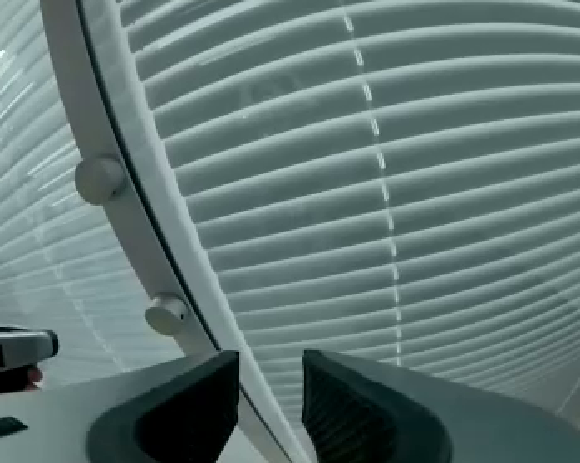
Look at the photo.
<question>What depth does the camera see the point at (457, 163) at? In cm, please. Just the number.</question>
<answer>16.8</answer>
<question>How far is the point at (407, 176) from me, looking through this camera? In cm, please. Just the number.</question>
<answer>17.5</answer>
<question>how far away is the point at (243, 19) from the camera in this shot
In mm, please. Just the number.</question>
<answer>141</answer>
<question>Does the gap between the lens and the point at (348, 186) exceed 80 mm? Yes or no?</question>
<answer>Yes</answer>
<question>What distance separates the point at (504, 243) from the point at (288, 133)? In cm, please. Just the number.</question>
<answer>21.4</answer>
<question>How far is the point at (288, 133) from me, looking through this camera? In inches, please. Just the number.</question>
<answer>6.6</answer>
